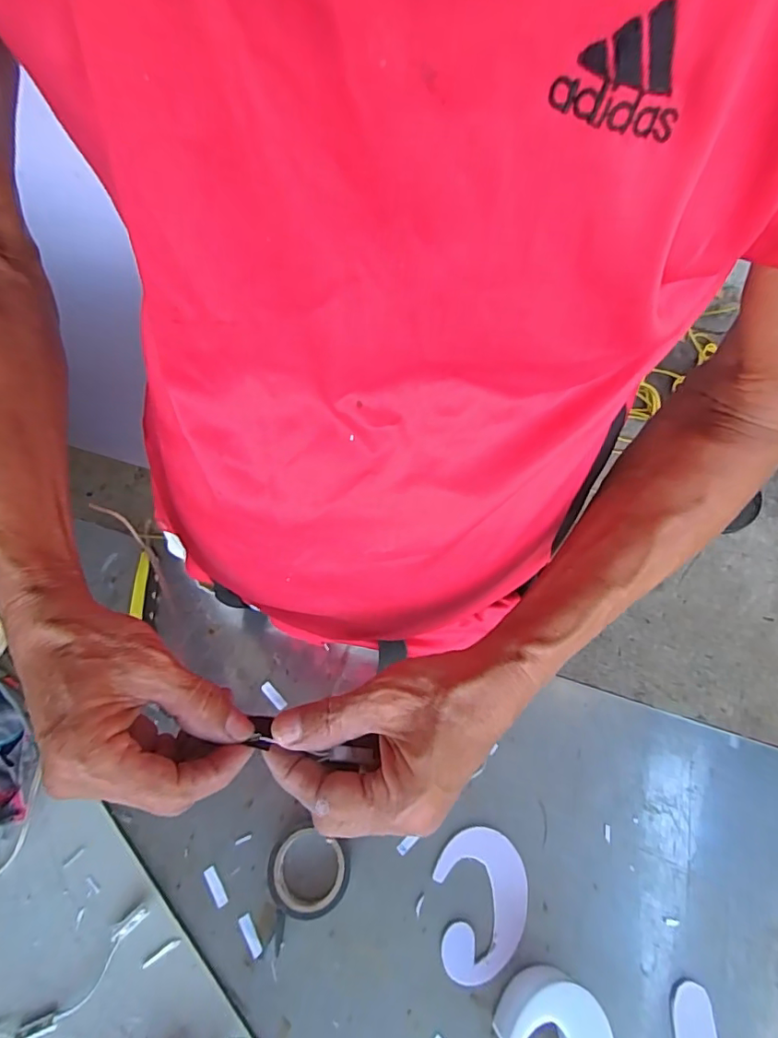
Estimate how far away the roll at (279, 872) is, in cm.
36.6
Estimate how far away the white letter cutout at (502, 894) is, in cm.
36.8
